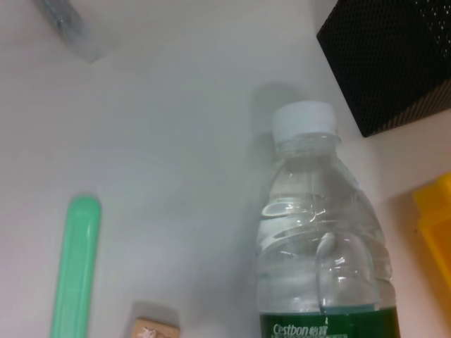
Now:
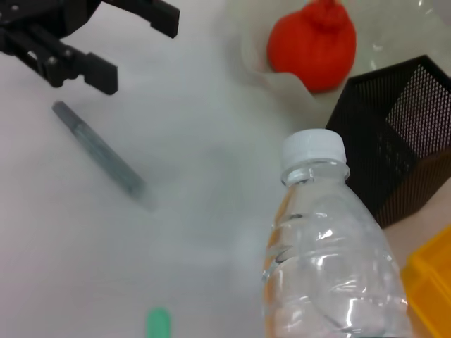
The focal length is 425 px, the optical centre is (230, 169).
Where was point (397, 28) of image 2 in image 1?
out of view
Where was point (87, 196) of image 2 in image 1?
out of view
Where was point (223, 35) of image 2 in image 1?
out of view
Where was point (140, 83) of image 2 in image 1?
out of view
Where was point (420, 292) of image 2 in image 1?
[440, 224]
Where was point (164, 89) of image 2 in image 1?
out of view
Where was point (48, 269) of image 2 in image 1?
out of view
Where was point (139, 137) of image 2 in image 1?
out of view
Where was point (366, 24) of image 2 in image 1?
out of view
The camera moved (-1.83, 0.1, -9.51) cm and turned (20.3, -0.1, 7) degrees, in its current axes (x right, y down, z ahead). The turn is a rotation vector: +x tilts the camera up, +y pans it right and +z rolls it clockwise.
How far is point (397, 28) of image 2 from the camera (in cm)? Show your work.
In image 1: out of view, so can't triangulate
Estimated depth ≈ 46.0 cm
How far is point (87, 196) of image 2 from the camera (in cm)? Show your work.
In image 1: out of view, so can't triangulate
Estimated depth ≈ 34.0 cm
